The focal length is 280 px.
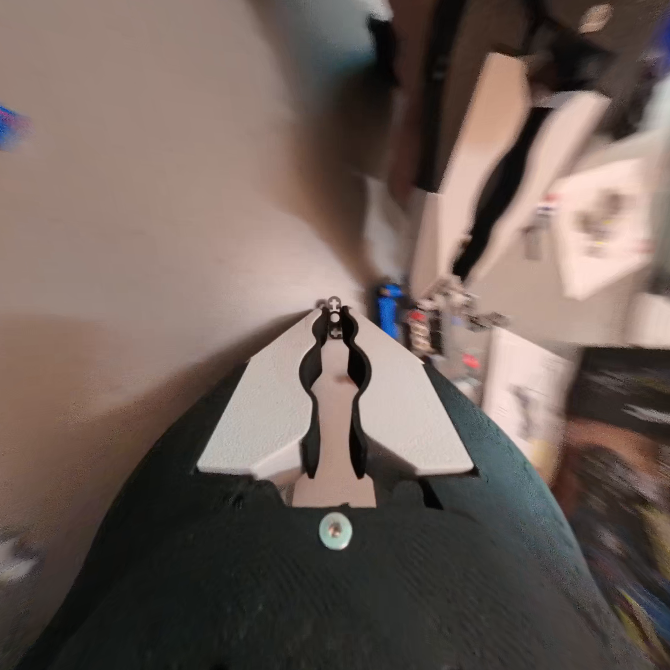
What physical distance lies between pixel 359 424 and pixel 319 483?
0.374ft

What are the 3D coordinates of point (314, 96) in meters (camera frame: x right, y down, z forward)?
(-0.011, -0.131, 0.155)

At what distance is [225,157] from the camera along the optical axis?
0.454 ft

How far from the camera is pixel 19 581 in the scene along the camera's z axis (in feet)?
0.37

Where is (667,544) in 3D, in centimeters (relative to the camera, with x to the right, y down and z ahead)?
(21.1, 13.3, 17.8)

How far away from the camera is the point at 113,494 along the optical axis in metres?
0.12

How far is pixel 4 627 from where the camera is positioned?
4.35 inches

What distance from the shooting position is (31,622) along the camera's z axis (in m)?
0.11

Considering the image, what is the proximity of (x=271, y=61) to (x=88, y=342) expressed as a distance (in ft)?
0.54

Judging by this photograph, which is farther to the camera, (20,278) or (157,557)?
(20,278)

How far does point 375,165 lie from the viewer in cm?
17.2

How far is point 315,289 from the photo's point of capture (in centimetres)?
16.0

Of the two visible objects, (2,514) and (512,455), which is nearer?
(512,455)

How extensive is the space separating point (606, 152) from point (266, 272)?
349 millimetres

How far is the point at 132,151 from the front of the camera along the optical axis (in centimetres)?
12.3

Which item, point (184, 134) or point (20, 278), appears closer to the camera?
point (20, 278)

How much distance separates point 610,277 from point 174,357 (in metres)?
0.39
